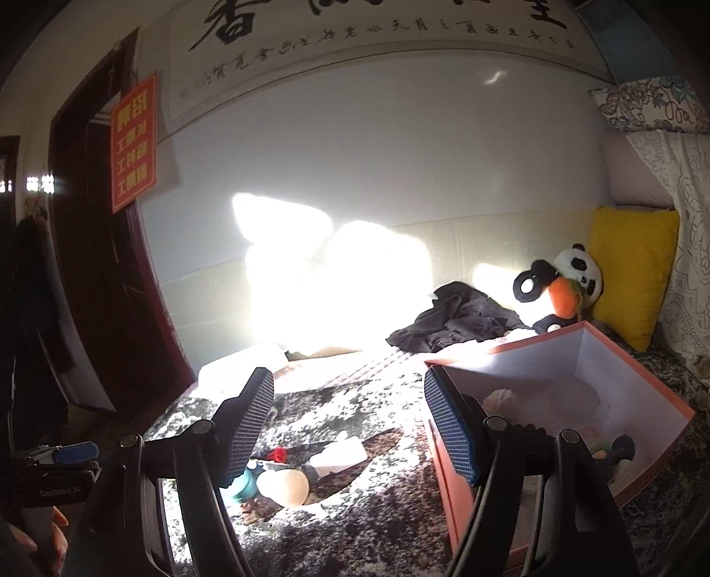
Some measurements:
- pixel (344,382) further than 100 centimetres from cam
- no
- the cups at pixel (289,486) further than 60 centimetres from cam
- no
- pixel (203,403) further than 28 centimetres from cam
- yes
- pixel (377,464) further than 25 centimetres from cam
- yes
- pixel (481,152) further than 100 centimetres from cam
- no
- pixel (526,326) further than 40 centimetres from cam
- yes
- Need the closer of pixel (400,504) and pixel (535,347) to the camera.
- pixel (400,504)
